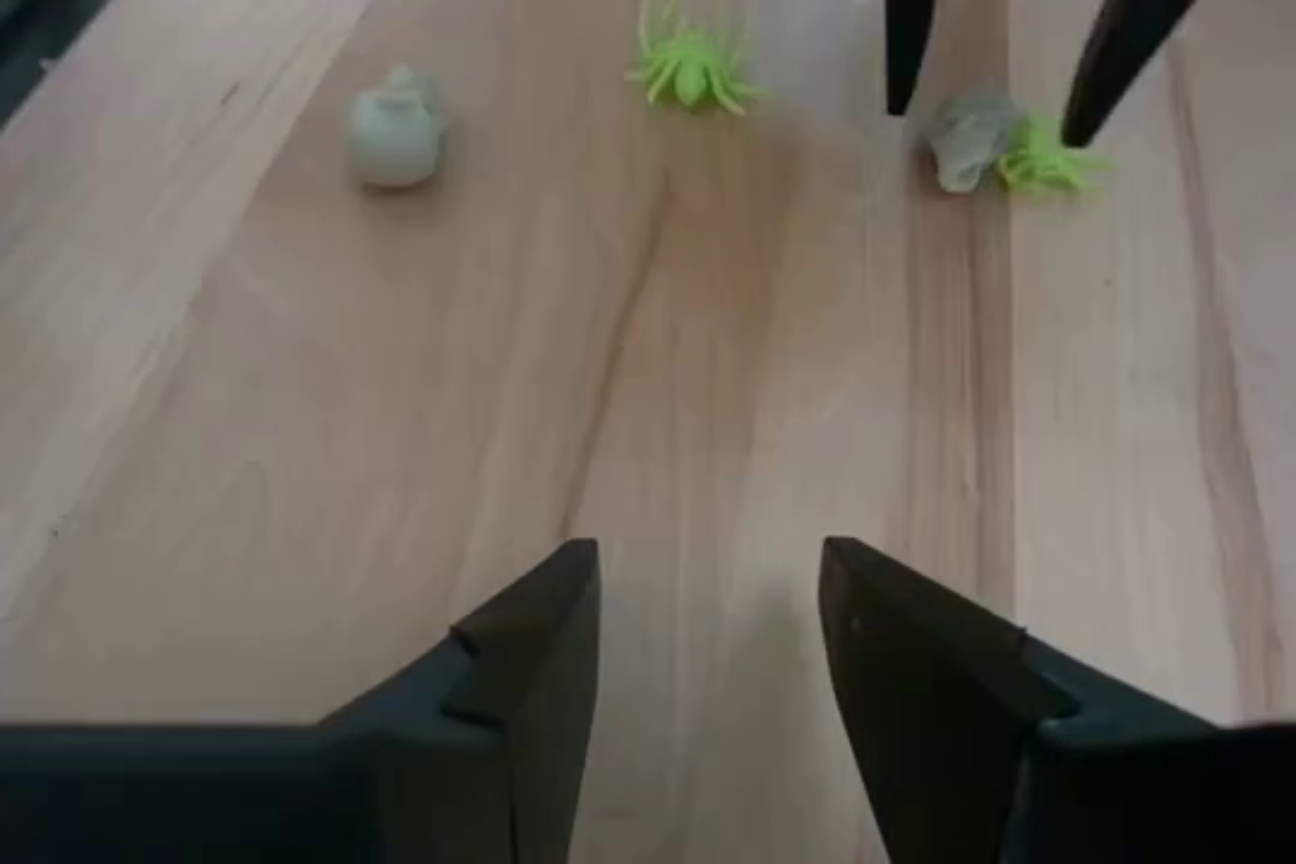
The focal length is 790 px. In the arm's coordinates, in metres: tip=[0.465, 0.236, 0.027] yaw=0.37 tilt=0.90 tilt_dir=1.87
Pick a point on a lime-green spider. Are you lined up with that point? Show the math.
Lime-green spider: pixel (1042, 166)
Where the gripper would land, going straight down: (686, 601)
Gap right in the picture ≈ 0.081 m
Gap up in the picture ≈ 0.099 m
Picture right, in the arm's axes = (cos(yaw), sin(yaw)) = (cos(0.37), sin(0.37)) = (0.932, 0.362)
Picture up, in the arm's axes = (-sin(yaw), cos(yaw)) = (-0.362, 0.932)
Move = gap right · picture right + gap up · picture up = 0.081 · (0.932, 0.362) + 0.099 · (-0.362, 0.932) = (0.040, 0.122) m
New position = tip + move = (0.465, 0.236) + (0.040, 0.122) = (0.505, 0.358) m
Distance to move = √(0.040² + 0.122²) = 0.128 m
Lined up (within 0.02 m)? 0.128 ≥ 0.02, so no
